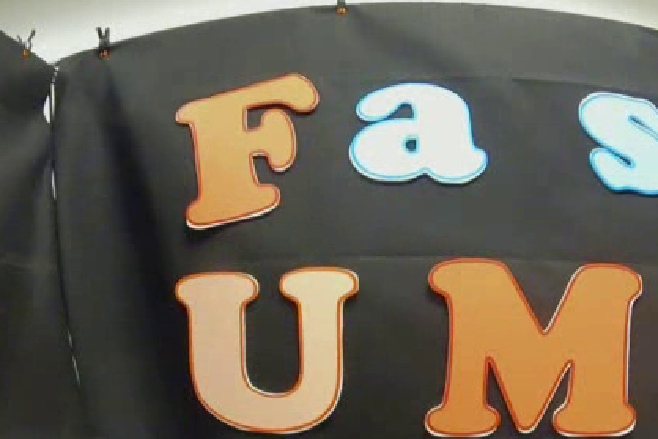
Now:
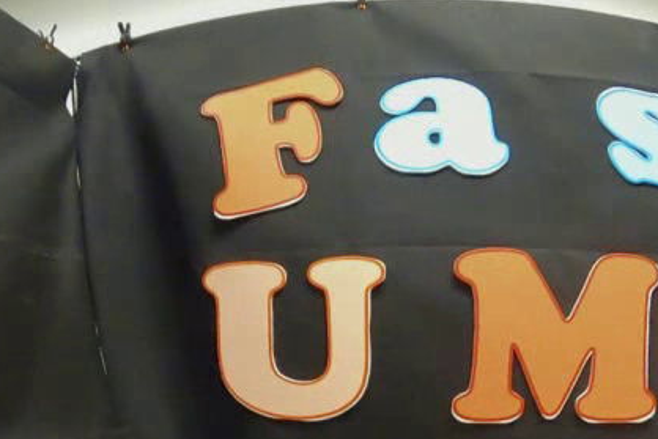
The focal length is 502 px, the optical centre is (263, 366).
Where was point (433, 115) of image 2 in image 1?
[410, 122]
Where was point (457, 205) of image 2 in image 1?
[433, 214]
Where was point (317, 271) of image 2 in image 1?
[289, 282]
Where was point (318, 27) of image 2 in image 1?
[297, 32]
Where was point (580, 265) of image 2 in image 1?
[558, 275]
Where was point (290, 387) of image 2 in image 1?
[262, 400]
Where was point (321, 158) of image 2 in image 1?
[296, 166]
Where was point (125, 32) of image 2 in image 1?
[104, 37]
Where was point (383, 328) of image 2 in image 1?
[356, 340]
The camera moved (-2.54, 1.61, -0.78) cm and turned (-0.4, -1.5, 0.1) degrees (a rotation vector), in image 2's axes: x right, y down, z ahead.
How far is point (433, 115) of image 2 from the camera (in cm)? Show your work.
Same point in image 1: (410, 122)
Lens distortion: too large to triangulate
Depth by eye ≈ 73.2 cm
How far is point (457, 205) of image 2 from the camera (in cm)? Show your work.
Same point in image 1: (433, 214)
Lens distortion: too large to triangulate
Depth by eye ≈ 73.1 cm
